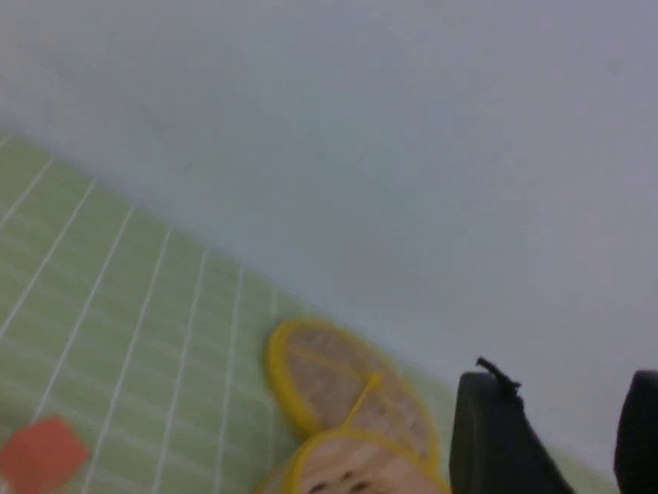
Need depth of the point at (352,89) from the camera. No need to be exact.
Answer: 74 cm.
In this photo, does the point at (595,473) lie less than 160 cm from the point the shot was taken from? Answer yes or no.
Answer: Yes.
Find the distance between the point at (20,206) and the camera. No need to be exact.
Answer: 65 cm.
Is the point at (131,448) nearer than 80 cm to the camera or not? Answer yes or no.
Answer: Yes.
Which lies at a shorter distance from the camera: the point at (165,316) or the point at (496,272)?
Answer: The point at (165,316).
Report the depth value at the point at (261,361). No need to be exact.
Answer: 71 cm.
